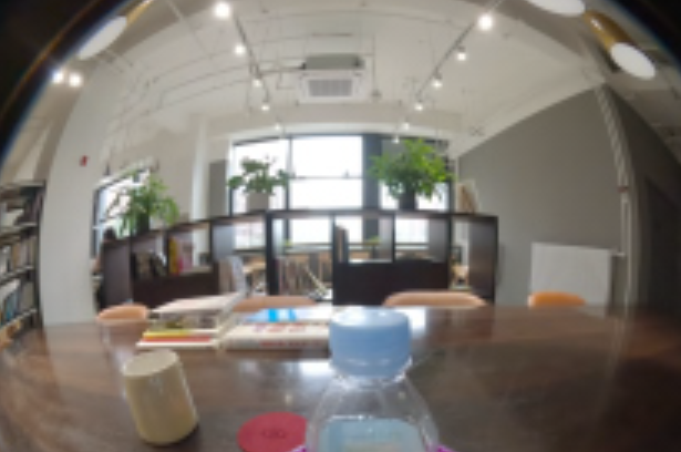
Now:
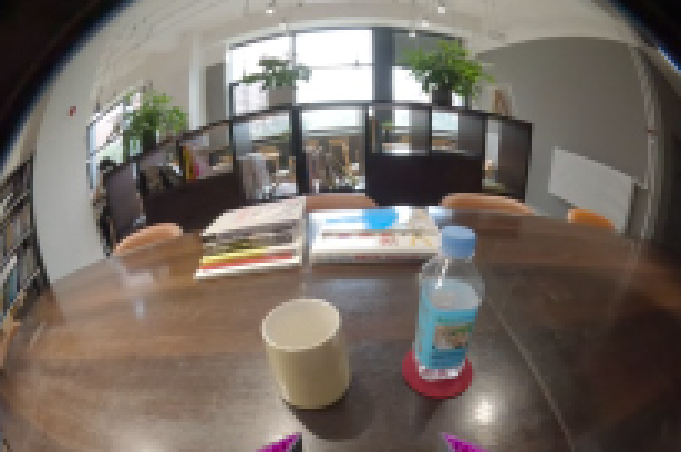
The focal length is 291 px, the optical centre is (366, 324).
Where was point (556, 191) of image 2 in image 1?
[537, 288]
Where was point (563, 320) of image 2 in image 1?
[468, 393]
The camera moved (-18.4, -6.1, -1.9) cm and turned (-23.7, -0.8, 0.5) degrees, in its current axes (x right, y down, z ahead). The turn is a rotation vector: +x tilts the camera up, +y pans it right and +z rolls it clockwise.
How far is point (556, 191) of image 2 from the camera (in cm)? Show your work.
In image 1: (537, 288)
Lens distortion: too large to triangulate
Depth by eye ≈ 299.9 cm
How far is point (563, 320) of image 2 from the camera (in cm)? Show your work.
In image 1: (468, 393)
Lens distortion: too large to triangulate
Depth by eye ≈ 41.4 cm
